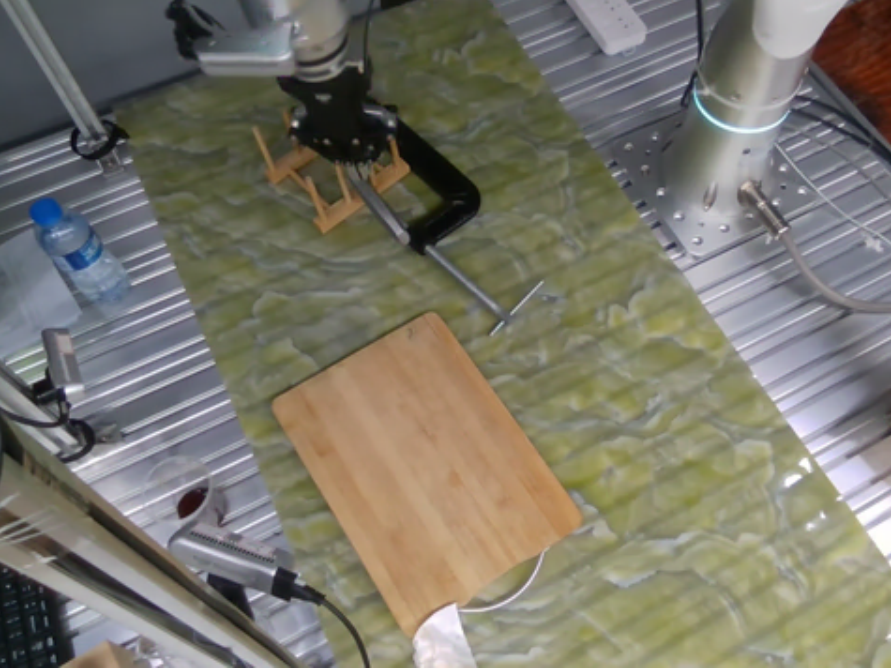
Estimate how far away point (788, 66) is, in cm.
99.0
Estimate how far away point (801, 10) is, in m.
0.91
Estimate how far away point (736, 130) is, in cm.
108.0
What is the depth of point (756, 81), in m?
1.01
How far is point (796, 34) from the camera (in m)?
0.94
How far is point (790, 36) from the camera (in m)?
0.94
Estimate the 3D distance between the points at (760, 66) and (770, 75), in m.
0.02
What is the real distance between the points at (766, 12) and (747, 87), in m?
0.12
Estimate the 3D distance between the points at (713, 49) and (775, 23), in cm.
11.2
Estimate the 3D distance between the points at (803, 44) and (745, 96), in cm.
9.1
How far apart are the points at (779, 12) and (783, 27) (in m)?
0.03
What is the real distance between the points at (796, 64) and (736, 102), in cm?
8.1
